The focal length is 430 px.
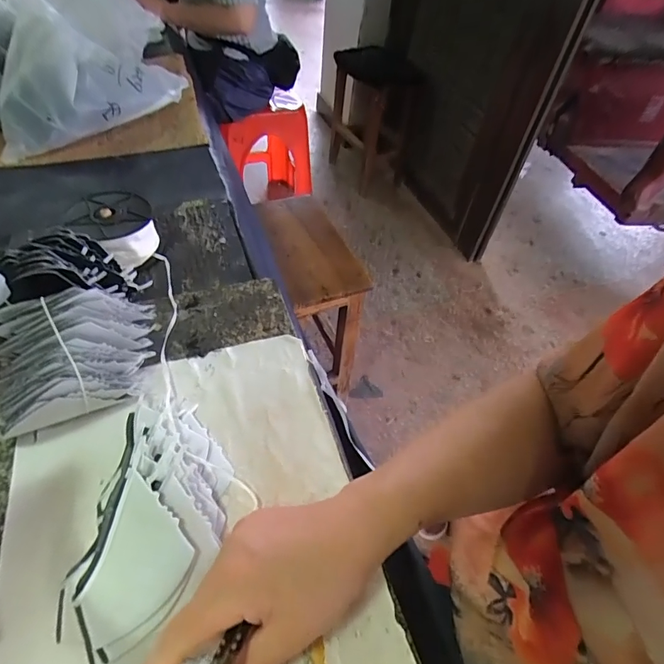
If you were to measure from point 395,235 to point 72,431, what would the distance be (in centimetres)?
148.0

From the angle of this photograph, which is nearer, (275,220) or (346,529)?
(346,529)

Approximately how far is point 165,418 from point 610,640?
0.336 metres

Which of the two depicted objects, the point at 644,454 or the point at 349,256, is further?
the point at 349,256

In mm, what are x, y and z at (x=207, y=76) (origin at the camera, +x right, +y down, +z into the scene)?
(-353, -726, 1184)

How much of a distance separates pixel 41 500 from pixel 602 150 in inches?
79.71

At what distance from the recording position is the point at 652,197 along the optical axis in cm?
139.7

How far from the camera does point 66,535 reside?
0.325 metres

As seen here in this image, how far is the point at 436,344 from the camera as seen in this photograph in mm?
1409

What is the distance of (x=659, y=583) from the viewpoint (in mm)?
232

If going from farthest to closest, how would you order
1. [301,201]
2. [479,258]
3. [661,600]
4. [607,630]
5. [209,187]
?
1. [479,258]
2. [301,201]
3. [209,187]
4. [607,630]
5. [661,600]

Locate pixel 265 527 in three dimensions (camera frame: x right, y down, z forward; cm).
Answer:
(-4.1, 12.0, 27.2)

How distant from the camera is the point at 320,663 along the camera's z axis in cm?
28.9

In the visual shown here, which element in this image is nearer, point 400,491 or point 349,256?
point 400,491

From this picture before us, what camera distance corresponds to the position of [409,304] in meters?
1.597

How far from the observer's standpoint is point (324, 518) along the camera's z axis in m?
0.283

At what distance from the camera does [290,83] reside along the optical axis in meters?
1.402

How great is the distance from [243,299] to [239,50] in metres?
1.056

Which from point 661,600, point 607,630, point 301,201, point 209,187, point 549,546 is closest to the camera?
point 661,600

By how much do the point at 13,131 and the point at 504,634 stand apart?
2.922ft

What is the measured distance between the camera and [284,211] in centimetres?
99.3

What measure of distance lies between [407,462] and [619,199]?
5.072 ft

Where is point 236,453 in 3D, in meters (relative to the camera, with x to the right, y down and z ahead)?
(-0.081, 0.102, 0.371)
